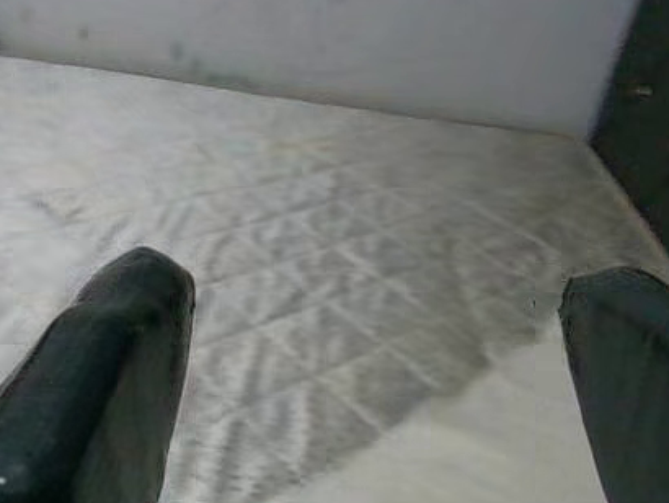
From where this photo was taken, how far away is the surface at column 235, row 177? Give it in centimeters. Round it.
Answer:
Estimated at 100 centimeters.
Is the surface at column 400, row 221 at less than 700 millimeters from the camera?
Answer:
No.
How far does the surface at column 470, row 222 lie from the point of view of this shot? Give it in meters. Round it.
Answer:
About 0.98 meters.
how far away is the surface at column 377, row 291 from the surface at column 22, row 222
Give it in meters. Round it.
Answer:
About 0.45 meters.
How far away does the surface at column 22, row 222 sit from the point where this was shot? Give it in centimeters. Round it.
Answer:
Roughly 83 centimeters from the viewpoint.
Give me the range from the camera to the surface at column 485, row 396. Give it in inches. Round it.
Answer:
20 inches from the camera.
